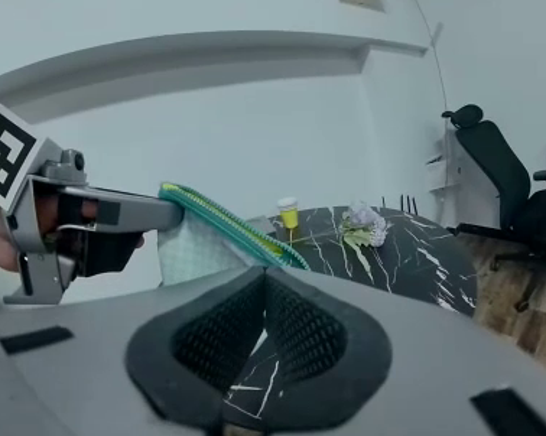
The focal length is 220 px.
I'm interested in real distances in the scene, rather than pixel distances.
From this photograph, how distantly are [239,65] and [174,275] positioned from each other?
2.936 ft

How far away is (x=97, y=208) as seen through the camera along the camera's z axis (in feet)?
0.479

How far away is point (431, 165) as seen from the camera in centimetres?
126.8

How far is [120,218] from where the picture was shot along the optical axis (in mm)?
158

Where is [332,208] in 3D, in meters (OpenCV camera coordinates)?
(0.249, -0.034, 0.896)

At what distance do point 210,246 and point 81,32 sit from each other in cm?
83.4

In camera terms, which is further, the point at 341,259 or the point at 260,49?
the point at 260,49

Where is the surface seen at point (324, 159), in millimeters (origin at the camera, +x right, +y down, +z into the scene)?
(256, -282, 1032)

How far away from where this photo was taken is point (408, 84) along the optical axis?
1.079 m

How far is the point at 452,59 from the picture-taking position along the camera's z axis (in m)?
0.994

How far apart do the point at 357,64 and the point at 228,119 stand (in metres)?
0.854

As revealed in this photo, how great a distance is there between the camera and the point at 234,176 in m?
0.869

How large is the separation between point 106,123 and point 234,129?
502mm

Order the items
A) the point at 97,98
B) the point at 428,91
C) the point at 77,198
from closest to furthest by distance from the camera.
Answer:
the point at 77,198, the point at 97,98, the point at 428,91

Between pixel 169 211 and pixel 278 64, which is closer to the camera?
pixel 169 211

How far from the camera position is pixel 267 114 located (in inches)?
34.12

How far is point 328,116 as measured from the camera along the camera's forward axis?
3.258ft

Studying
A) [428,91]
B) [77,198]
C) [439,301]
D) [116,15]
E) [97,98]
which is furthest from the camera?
[428,91]

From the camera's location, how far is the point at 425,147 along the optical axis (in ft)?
4.109

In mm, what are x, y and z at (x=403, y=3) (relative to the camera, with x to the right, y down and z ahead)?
(934, -1395, 895)

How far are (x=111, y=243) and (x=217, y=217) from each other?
0.336ft

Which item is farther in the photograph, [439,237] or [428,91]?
[428,91]

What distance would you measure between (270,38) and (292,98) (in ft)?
0.952
